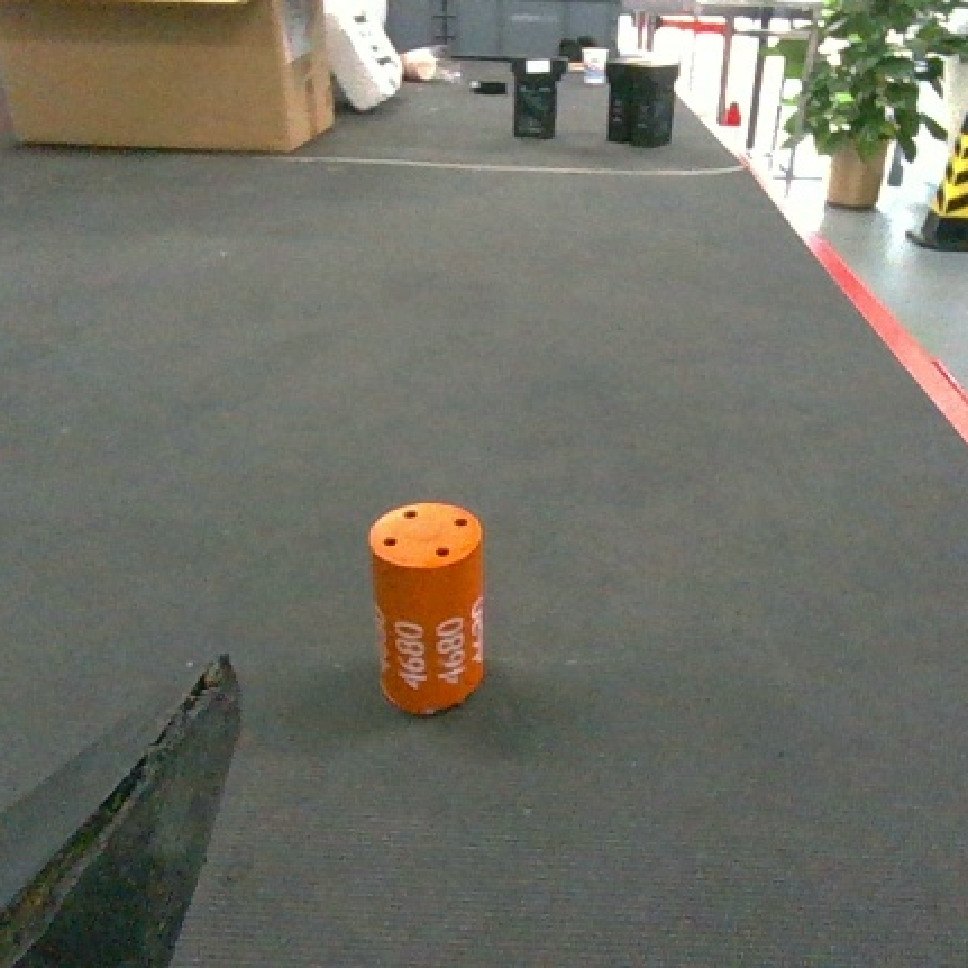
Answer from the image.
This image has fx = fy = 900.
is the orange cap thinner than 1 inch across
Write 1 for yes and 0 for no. 0
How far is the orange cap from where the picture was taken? 13.9 inches
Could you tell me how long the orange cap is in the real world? 3.5 inches
